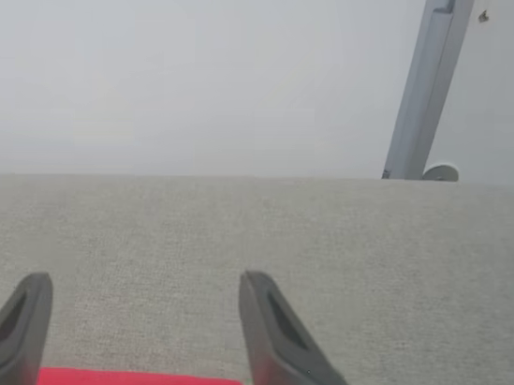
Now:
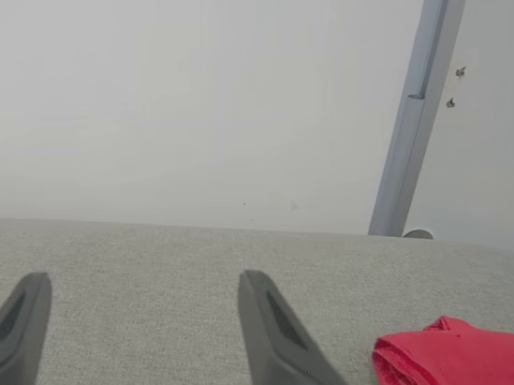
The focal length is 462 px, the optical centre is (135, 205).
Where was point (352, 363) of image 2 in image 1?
[341, 344]
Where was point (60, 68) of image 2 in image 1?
[30, 1]
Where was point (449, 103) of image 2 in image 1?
[482, 17]
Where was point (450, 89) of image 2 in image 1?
[483, 1]
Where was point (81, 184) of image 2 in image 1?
[67, 129]
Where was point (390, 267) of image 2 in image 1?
[398, 220]
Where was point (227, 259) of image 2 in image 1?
[209, 218]
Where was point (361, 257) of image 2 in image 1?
[365, 208]
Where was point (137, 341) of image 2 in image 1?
[95, 322]
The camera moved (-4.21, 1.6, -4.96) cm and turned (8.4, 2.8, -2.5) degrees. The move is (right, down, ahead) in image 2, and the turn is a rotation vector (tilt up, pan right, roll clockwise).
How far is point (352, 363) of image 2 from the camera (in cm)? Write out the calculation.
Match in image 1: (341, 344)
Lens distortion: small
With the camera's turn undone = (341, 344) rotated by (-8.4, -2.8, 2.5) degrees = (318, 427)
Shift in y = 427 − 363 = 64 px
Pixels from centre = 427 − 205 = 222 px
Depth = (focal length × move down − pixels from centre × move ahead) ÷ shift = (462 × 1.6 − 222 × (-4.96)) ÷ 64 = (739.2 − (-1101.12)) ÷ 64 = 1840.32 ÷ 64 = 28.8 cm
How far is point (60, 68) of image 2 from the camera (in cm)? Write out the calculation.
Match in image 1: (30, 1)
Lens distortion: small
With the camera's turn undone = (30, 1) rotated by (-8.4, -2.8, 2.5) degrees = (19, 71)
Shift in x = 19 − 60 = -41 px
Pixels from centre = 19 − 135 = -116 px
Depth = (focal length × move right − pixels from centre × move ahead) ÷ shift = (462 × (-4.21) − (-116) × (-4.96)) ÷ (-41) = (-1945.02 − 575.36) ÷ (-41) = -2520.38 ÷ (-41) = 61.5 cm
